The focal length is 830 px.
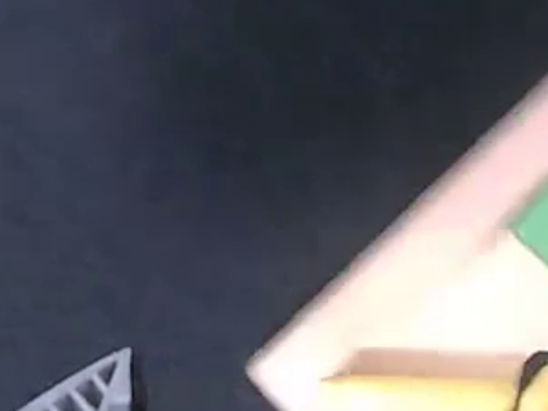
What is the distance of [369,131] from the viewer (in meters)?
0.15

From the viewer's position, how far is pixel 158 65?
154 millimetres

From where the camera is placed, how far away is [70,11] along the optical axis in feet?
0.51

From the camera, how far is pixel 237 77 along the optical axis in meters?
0.15

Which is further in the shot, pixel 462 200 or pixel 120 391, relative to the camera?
pixel 462 200

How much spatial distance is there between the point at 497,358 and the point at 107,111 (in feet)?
0.28

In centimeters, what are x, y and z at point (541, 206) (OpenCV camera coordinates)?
(4.4, 0.0, 14.6)

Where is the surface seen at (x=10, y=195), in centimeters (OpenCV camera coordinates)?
(-5.2, -0.2, 16.1)

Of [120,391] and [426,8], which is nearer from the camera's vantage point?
[120,391]

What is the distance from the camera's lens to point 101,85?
155mm

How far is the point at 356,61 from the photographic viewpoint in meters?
0.15

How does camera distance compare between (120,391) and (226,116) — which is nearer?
(120,391)

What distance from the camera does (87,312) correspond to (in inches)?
6.38

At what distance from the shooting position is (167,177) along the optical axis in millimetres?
157

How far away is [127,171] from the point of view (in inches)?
6.19

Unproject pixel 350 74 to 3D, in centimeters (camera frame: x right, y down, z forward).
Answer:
(1.3, -2.3, 15.0)

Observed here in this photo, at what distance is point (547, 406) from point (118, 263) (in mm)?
82

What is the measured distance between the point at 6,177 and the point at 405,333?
82mm

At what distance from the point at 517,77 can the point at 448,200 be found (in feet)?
0.08

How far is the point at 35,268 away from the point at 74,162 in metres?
0.02
